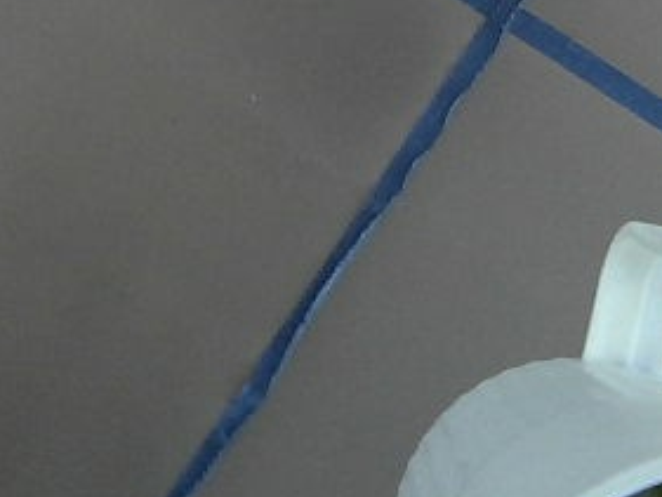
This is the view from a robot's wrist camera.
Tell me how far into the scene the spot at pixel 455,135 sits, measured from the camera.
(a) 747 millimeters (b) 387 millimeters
(b)

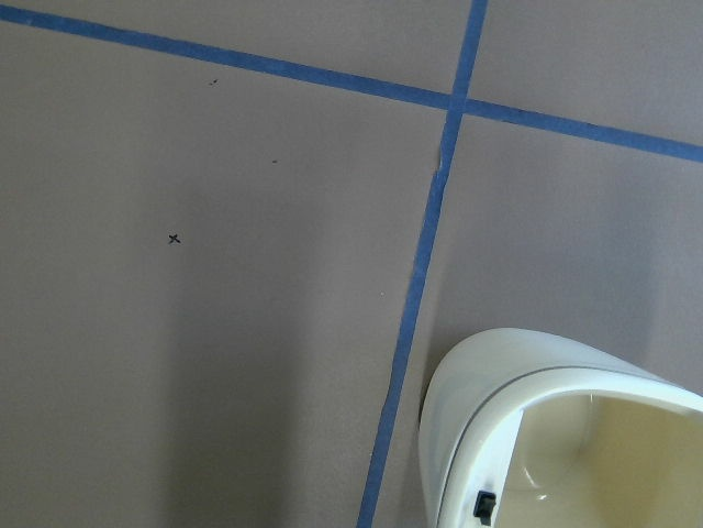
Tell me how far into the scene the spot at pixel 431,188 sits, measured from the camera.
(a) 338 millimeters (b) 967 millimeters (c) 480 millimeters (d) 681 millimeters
(a)

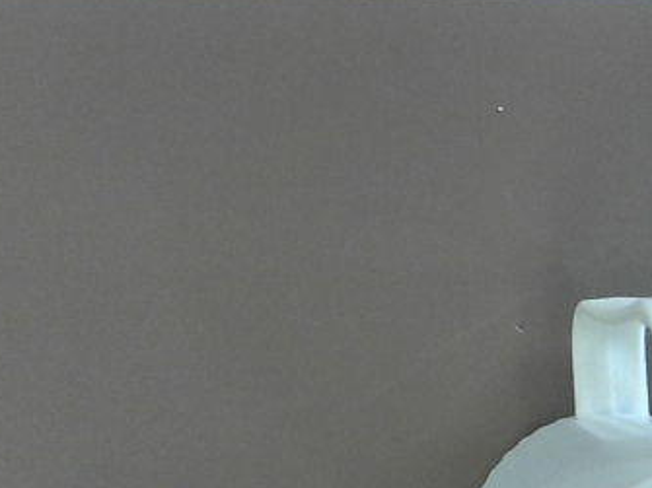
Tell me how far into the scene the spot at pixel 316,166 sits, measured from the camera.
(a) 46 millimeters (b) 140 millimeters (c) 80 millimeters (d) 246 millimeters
(d)

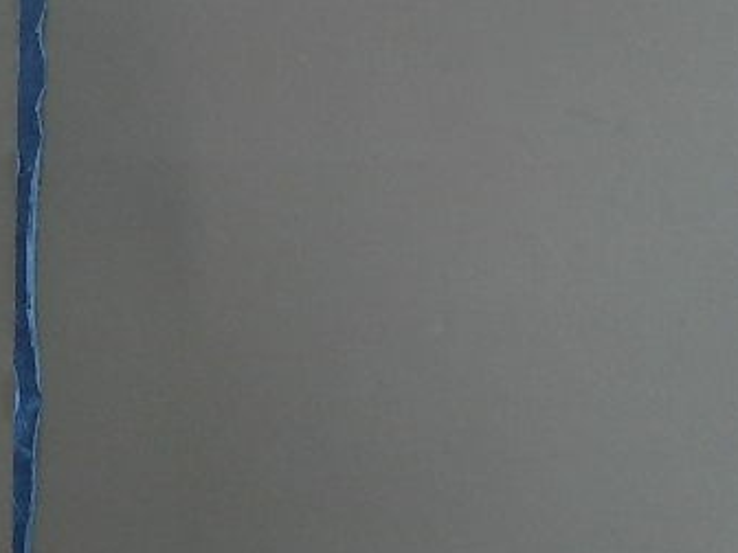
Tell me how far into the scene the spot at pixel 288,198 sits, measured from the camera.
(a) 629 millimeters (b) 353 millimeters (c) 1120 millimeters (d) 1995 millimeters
(b)

